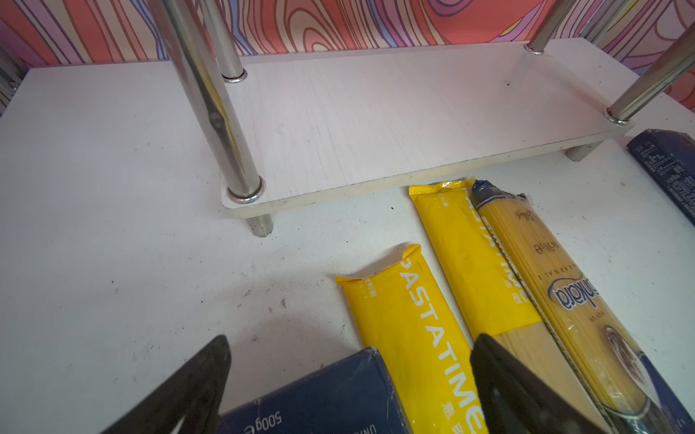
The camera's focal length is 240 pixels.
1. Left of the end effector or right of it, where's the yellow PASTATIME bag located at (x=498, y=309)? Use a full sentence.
With the gripper as reference, the yellow PASTATIME bag located at (x=498, y=309) sits to the right.
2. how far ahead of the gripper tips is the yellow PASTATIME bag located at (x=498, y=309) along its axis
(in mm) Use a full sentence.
Moving straight along its axis, the tool tip reaches the level of the yellow PASTATIME bag located at (x=498, y=309) after 89 mm.
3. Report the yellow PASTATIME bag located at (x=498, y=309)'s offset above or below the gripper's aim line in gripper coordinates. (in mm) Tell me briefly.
It's 77 mm down.
